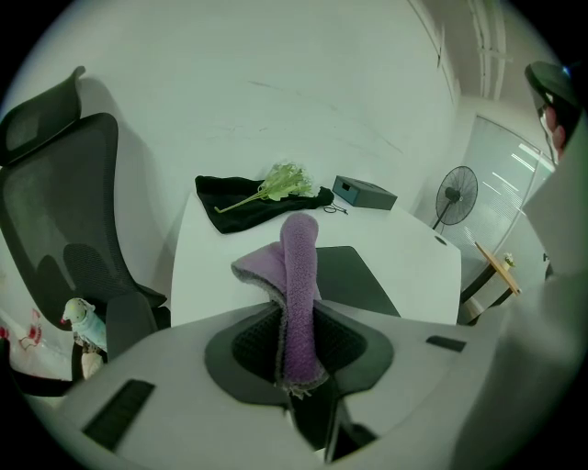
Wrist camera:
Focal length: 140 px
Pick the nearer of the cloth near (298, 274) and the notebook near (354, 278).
The cloth

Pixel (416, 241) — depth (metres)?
0.345 metres

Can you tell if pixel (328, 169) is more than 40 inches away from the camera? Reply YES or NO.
NO

